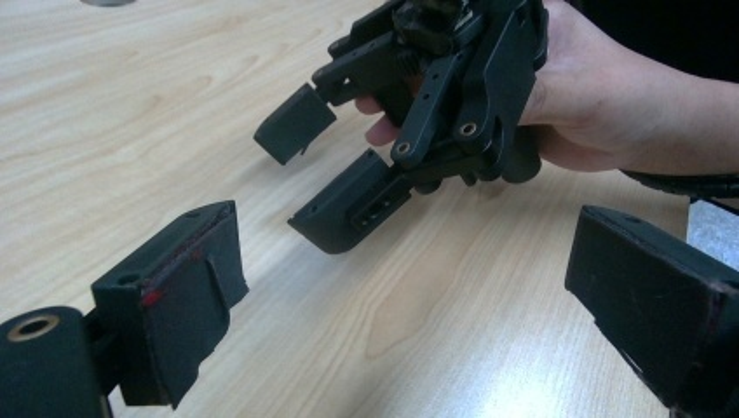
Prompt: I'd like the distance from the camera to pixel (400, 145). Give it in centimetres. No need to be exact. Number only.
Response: 13

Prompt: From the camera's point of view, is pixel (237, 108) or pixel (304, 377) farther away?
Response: pixel (237, 108)

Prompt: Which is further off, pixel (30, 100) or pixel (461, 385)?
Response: pixel (30, 100)

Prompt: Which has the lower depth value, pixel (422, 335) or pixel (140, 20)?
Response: pixel (422, 335)

